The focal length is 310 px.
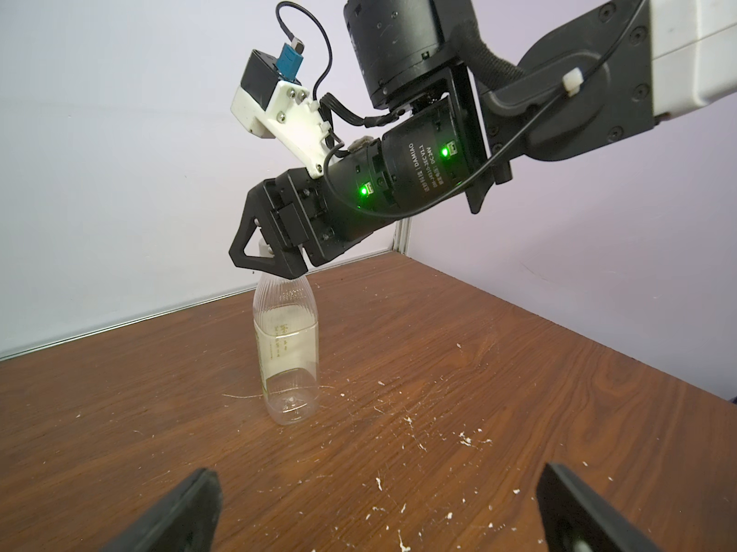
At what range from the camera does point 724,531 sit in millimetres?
287

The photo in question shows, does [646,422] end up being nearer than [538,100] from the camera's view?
No

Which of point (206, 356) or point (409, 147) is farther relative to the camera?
point (206, 356)

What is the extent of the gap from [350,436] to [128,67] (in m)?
0.527

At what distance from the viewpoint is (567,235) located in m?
0.610

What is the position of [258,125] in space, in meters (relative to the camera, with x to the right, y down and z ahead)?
(-0.083, -0.105, 0.241)

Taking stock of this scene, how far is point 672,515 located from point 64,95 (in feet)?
2.661

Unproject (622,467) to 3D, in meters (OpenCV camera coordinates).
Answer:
(0.287, 0.202, 0.340)

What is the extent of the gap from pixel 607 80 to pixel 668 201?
1.645 ft

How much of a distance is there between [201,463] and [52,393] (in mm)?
227

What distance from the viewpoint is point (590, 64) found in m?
0.147

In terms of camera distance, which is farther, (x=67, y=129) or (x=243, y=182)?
(x=243, y=182)

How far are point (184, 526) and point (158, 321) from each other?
20.91 inches

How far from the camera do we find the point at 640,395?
444 millimetres

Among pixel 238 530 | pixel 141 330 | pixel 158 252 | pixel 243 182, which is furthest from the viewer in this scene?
pixel 243 182

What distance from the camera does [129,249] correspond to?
48.6 cm

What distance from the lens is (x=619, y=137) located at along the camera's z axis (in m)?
0.155

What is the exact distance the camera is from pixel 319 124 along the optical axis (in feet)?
0.804

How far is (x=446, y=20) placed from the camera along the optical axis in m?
0.176

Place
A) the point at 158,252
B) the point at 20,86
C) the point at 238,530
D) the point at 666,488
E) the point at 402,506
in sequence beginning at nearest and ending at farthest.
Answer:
the point at 238,530 → the point at 402,506 → the point at 666,488 → the point at 20,86 → the point at 158,252

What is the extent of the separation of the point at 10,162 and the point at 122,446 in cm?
35.3

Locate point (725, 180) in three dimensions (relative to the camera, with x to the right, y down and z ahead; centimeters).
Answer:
(49.5, -12.4, 45.1)

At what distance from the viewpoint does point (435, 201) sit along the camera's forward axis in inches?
7.79
